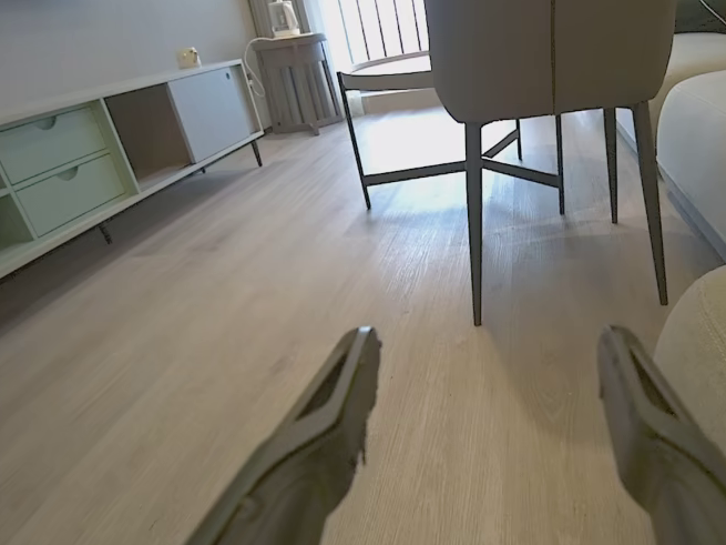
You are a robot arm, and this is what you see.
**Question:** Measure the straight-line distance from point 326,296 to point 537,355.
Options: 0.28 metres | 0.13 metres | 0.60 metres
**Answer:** 0.60 metres

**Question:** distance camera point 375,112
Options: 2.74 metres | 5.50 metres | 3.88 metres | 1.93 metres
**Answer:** 3.88 metres

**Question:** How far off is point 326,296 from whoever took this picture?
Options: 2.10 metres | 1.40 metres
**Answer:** 1.40 metres

